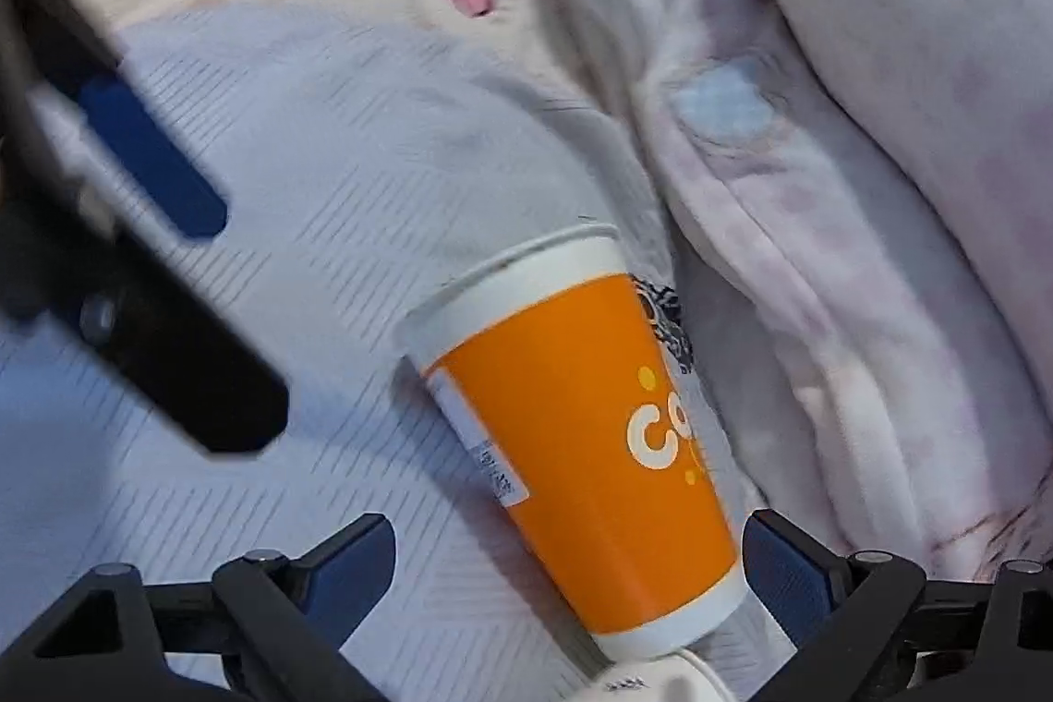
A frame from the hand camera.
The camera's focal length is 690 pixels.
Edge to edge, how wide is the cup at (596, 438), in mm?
Around 71 mm across.

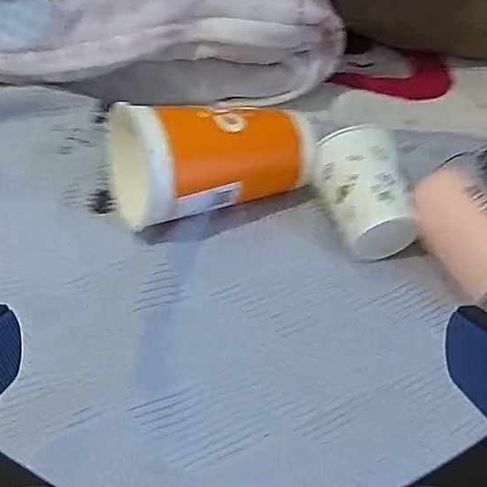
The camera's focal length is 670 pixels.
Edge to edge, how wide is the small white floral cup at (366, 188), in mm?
Around 61 mm across.

